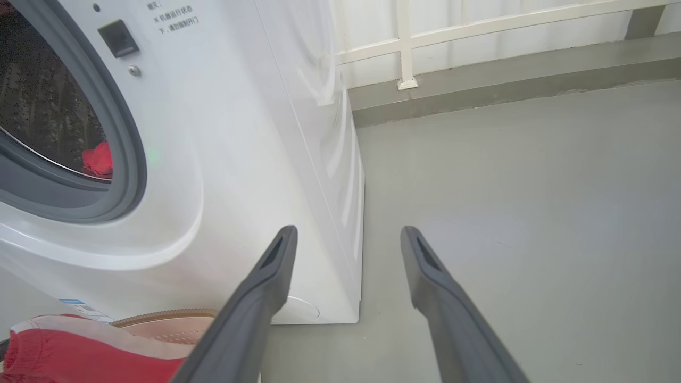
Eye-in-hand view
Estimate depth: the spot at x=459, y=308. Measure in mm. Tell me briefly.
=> I'd say 69 millimeters.
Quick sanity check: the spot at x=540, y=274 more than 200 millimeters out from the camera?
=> Yes.
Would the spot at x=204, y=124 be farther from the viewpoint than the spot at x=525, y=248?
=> No.
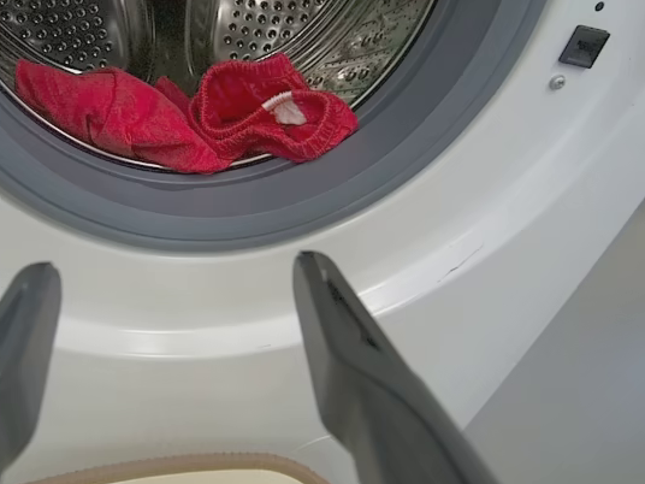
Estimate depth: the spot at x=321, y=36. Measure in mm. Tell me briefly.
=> I'd say 610 millimeters.
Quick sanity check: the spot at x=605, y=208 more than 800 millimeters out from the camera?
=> No.
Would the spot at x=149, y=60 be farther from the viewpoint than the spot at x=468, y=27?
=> Yes.
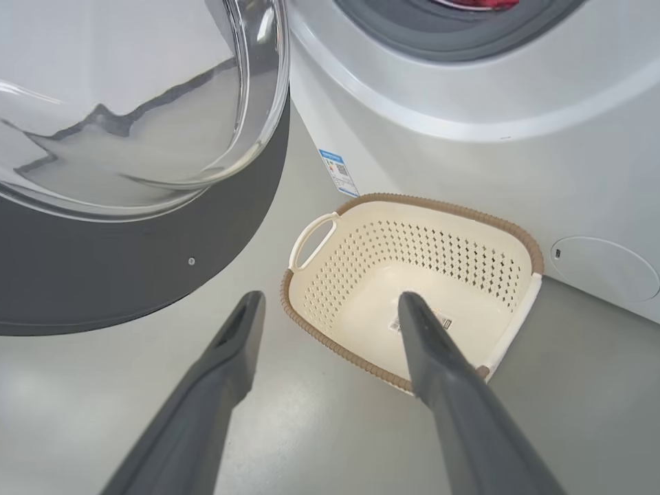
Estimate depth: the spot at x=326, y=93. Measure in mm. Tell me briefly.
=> I'd say 461 millimeters.
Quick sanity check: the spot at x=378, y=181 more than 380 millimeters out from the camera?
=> Yes.
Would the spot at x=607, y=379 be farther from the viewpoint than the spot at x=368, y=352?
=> No.
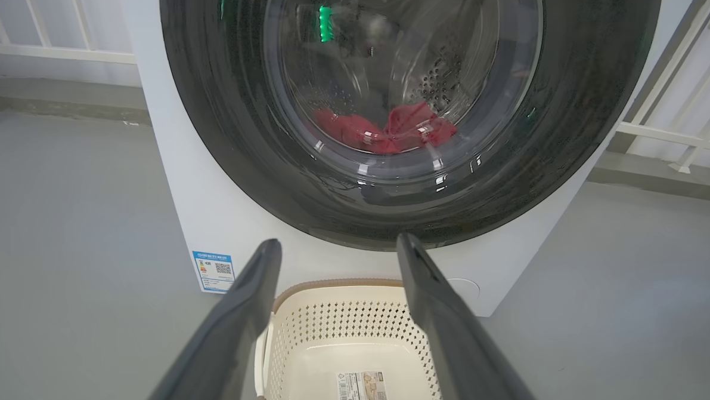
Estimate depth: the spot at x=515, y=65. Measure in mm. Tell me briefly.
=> I'd say 323 millimeters.
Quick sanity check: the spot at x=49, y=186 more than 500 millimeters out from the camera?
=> Yes.
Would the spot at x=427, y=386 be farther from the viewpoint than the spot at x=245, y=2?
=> Yes.
